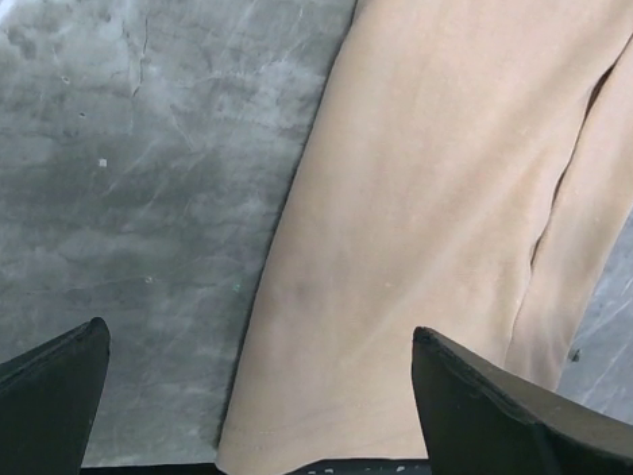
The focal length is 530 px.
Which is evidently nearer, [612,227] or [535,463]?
[535,463]

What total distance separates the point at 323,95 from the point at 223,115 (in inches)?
1.56

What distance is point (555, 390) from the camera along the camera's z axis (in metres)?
0.357

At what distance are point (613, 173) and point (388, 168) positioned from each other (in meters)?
0.161

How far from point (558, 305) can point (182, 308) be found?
0.234 meters

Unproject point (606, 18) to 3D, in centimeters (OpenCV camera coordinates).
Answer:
(13.6, -10.3, 26.5)

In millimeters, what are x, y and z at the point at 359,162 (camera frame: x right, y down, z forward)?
(17, -30, 216)

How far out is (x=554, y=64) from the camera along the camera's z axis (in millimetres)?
256

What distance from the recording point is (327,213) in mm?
215

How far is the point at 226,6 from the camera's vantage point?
0.559 feet

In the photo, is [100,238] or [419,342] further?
[100,238]

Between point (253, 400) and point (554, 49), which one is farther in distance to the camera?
point (554, 49)

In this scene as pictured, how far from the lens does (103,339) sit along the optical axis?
5.59 inches

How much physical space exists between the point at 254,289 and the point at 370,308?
0.062 m

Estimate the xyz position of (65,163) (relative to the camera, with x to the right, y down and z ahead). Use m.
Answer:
(-0.077, -0.023, 0.158)

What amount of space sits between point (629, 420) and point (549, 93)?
0.314 m

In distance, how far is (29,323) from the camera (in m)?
0.166

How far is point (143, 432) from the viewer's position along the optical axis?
202 mm

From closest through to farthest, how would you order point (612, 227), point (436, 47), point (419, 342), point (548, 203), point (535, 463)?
point (535, 463) < point (419, 342) < point (436, 47) < point (548, 203) < point (612, 227)

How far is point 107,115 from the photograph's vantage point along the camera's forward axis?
0.161 m

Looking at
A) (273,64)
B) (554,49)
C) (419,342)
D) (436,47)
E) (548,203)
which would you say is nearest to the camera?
(419,342)

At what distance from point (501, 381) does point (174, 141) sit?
12.5 centimetres

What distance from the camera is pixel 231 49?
0.575 ft
